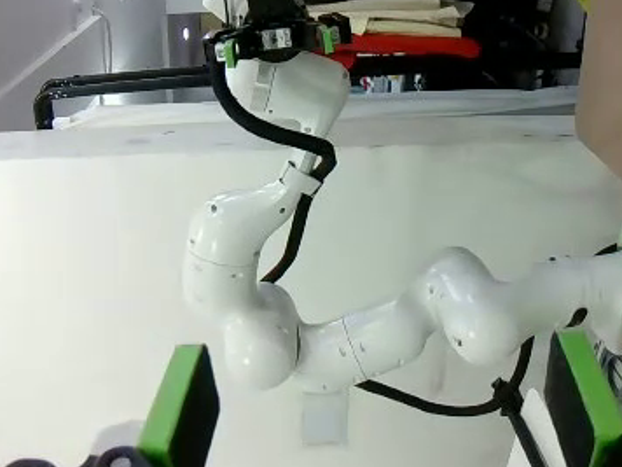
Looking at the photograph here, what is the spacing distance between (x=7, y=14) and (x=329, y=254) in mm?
1721

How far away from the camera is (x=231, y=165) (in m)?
1.883

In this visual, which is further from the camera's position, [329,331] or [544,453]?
[544,453]

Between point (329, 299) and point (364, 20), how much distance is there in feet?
3.099

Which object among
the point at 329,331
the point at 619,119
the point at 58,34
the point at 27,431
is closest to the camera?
the point at 619,119

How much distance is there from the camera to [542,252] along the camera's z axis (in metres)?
2.166

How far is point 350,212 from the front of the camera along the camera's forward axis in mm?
2034

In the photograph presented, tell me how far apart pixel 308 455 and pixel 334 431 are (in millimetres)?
173

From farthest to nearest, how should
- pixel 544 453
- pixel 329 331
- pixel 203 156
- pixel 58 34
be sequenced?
1. pixel 58 34
2. pixel 203 156
3. pixel 544 453
4. pixel 329 331

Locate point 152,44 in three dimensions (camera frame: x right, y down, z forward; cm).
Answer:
(-125.4, -143.9, 469.1)

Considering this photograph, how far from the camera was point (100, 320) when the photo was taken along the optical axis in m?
2.140

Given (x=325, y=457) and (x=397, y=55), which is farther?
(x=325, y=457)

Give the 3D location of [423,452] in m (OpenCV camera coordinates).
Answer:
(0.445, 0.905, 2.482)

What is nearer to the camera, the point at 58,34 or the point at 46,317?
the point at 46,317

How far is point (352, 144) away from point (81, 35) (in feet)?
6.918

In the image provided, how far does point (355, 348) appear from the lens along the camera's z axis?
36.91 inches

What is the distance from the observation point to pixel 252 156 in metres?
1.876

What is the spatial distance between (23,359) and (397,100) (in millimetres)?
1713

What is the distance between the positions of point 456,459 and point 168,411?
2.649 meters

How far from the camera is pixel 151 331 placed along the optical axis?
7.120 ft

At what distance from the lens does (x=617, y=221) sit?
2133mm

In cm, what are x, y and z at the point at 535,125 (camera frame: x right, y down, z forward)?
(76.2, -36.3, 204.3)

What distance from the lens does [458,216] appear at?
6.768 feet
